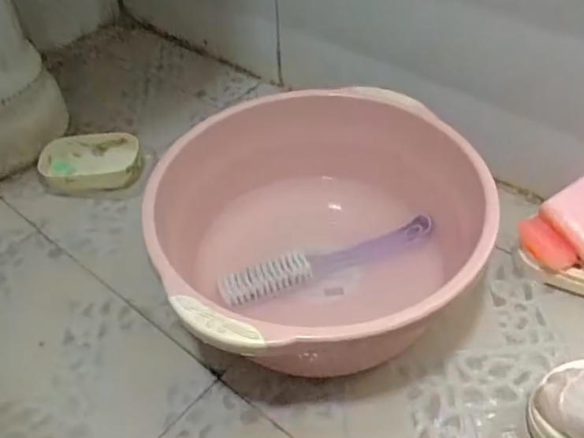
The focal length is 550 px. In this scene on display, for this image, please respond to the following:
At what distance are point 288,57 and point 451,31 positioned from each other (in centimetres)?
25.9

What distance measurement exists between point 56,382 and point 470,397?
0.377 meters

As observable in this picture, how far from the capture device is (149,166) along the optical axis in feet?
2.429

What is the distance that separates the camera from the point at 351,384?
0.501 meters

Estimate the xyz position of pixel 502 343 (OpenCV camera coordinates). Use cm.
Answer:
(20.2, 12.0, 53.1)

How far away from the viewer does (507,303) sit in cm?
56.1

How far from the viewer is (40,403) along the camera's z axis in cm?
50.0

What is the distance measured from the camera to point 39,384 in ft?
1.681

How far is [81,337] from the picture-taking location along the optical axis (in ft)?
1.806

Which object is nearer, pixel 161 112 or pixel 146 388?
pixel 146 388

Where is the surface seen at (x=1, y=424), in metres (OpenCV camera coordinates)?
(-0.254, 0.180, 0.485)

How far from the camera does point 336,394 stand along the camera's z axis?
0.498 metres

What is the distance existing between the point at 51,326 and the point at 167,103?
40.5 cm

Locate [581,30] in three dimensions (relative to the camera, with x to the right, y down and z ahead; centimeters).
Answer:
(31.3, -20.4, 60.0)

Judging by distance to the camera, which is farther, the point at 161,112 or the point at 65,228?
the point at 161,112

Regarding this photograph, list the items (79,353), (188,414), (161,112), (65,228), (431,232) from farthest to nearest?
(161,112) > (65,228) > (431,232) > (79,353) > (188,414)

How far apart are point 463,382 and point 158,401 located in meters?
0.276

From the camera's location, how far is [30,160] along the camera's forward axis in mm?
742

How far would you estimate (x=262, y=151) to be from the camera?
601 millimetres

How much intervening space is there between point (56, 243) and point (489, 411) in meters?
0.494

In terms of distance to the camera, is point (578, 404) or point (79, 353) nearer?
point (578, 404)

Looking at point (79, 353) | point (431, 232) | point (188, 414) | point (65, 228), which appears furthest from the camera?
point (65, 228)

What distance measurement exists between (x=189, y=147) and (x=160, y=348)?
0.653 feet
